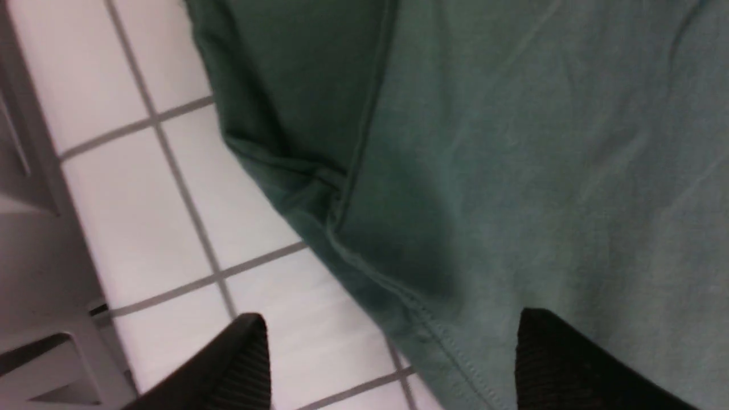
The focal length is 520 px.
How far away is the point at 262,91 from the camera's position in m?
0.15

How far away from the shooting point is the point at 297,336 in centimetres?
16.2

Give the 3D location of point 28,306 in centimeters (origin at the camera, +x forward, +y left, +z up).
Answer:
(15.8, 10.6, -2.8)

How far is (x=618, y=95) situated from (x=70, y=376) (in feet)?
0.62

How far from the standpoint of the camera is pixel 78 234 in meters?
0.16

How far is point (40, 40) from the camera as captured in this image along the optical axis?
150 millimetres

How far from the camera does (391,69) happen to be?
0.494 feet

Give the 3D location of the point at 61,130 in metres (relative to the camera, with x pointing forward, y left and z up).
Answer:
(0.153, 0.092, 0.025)

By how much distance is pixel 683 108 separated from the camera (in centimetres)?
15.5

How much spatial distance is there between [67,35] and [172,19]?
0.03 m

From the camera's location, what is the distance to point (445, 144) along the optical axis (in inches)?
6.09

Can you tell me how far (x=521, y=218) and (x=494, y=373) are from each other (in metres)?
0.05

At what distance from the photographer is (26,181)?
153 millimetres

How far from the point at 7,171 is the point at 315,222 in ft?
0.30

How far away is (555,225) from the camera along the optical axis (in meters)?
0.16

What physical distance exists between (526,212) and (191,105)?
0.346 feet

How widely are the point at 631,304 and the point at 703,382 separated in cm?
3.6

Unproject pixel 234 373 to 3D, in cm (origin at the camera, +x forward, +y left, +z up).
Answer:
(9.5, 2.6, -2.9)
